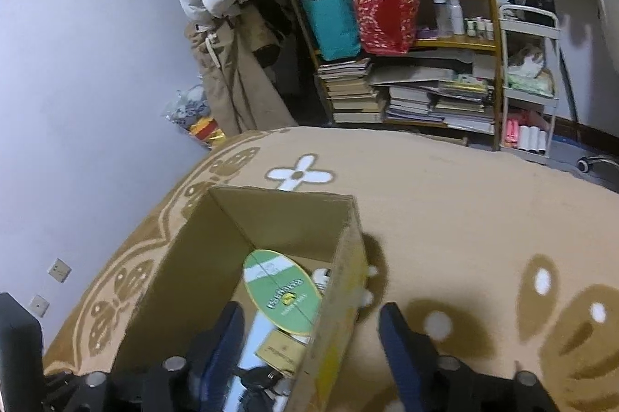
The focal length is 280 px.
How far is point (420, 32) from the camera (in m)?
0.695
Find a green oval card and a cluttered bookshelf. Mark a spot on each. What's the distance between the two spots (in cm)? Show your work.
Green oval card: pixel (279, 287), depth ≈ 25.5 cm
Cluttered bookshelf: pixel (402, 32), depth ≈ 64.4 cm
Gap across the image ≈ 70.9 cm
Depth gap = 64.4 - 25.5 = 38.9 cm
Straight-line distance = √(gap across the image² + depth gap²) = √(70.9² + 38.9²) = 80.9 cm
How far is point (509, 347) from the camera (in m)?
0.184
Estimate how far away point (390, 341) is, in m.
0.096
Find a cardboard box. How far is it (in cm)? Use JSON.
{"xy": [315, 229], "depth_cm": 24.7}
